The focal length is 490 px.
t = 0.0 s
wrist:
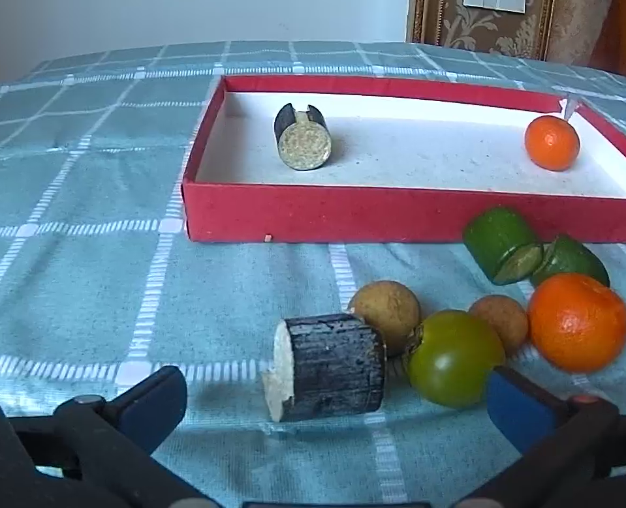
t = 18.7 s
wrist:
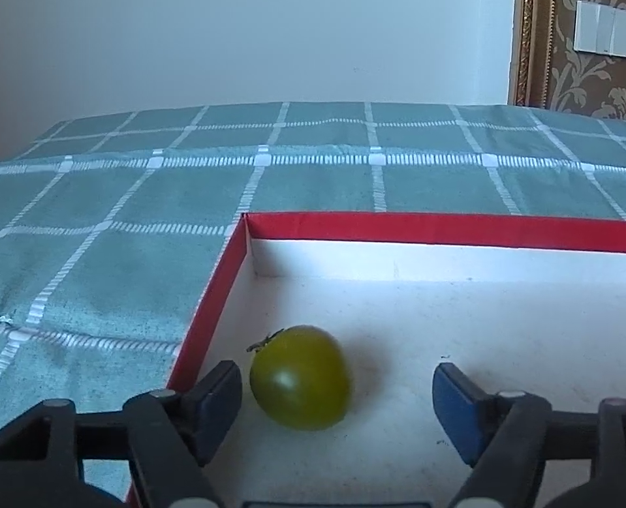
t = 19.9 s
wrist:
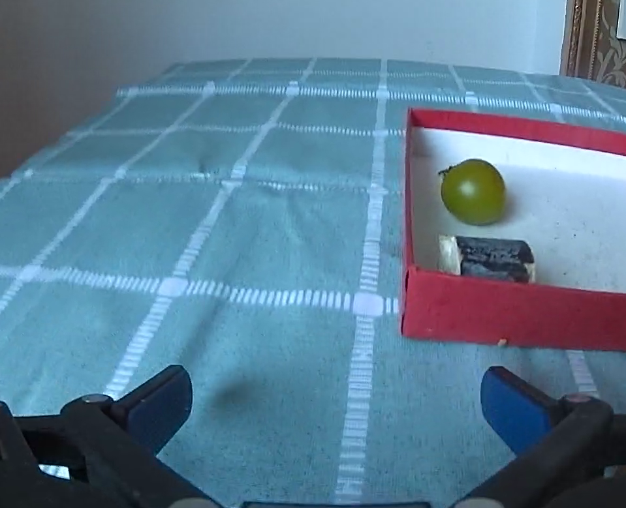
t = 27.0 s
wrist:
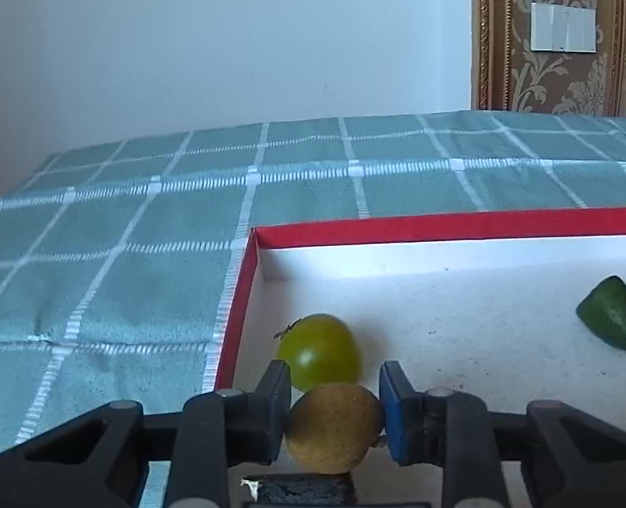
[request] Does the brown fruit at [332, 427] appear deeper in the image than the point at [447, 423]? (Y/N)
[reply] Y.
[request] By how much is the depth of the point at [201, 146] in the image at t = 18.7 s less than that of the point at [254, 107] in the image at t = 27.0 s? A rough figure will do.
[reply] 14 inches.
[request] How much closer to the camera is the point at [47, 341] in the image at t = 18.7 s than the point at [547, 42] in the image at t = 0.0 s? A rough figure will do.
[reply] 31 inches.
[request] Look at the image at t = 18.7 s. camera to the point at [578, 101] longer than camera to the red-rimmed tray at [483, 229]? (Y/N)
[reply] Y.
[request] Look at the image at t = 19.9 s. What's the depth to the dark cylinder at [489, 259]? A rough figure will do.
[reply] 7 inches.
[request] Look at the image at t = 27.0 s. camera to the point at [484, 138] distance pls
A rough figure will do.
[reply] 19 inches.
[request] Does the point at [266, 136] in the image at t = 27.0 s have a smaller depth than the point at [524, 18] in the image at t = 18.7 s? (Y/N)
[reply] Y.
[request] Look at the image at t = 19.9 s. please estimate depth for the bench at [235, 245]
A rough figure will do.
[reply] 10 inches.
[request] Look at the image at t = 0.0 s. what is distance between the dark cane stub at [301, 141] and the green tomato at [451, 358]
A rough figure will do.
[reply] 7 inches.
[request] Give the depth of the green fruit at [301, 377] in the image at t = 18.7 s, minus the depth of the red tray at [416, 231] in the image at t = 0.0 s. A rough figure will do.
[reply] -4 inches.
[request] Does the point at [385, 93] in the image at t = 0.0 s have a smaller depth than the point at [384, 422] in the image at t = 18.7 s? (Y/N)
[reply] N.
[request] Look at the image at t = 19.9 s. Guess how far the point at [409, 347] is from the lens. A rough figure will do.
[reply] 7 inches.
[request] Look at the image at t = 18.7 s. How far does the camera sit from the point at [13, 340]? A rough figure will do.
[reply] 8 inches.
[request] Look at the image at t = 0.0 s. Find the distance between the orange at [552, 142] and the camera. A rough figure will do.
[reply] 13 inches.
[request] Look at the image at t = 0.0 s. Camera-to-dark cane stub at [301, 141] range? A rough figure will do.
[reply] 12 inches.
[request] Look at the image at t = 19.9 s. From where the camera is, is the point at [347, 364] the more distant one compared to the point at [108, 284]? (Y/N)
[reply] N.
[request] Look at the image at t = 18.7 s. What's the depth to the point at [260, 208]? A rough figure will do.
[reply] 13 inches.
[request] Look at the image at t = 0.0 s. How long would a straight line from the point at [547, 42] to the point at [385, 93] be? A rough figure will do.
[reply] 35 inches.
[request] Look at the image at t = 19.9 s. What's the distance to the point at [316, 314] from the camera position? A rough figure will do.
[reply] 8 inches.
